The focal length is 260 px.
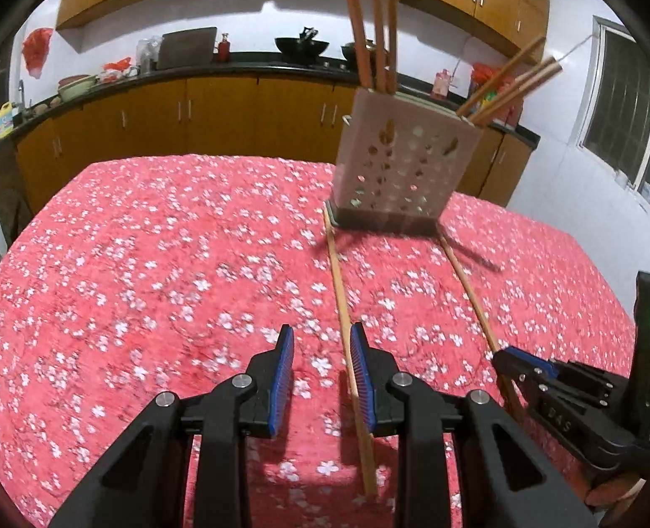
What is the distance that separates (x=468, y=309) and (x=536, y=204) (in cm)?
190.8

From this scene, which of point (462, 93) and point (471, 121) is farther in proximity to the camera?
point (462, 93)

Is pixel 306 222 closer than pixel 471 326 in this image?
No

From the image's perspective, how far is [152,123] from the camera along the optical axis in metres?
1.009

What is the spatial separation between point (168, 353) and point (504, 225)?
50.1 centimetres

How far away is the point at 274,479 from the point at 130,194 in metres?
0.337

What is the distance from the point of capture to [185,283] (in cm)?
17.9

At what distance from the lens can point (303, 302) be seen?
7.42 inches

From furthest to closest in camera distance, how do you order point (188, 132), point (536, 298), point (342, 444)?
1. point (188, 132)
2. point (536, 298)
3. point (342, 444)

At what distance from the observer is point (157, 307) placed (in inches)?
6.22

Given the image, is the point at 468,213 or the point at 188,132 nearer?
the point at 468,213

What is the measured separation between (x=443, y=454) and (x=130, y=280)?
0.745 ft

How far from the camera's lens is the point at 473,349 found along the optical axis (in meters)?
0.180

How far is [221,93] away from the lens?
99.9 centimetres

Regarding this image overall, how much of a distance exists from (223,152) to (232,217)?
1223 millimetres

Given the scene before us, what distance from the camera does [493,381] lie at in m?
0.159

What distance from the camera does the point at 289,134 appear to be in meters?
1.225

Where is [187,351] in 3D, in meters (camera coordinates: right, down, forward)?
(-0.088, 0.056, 0.142)

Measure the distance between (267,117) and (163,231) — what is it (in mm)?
1172

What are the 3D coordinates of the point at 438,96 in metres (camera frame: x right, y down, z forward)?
(0.835, -1.237, 1.479)

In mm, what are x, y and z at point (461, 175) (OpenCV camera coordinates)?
(145, -94, 235)

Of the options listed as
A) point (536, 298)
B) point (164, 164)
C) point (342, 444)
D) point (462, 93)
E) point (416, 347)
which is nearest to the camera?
point (342, 444)

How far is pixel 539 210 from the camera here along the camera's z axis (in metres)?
1.365
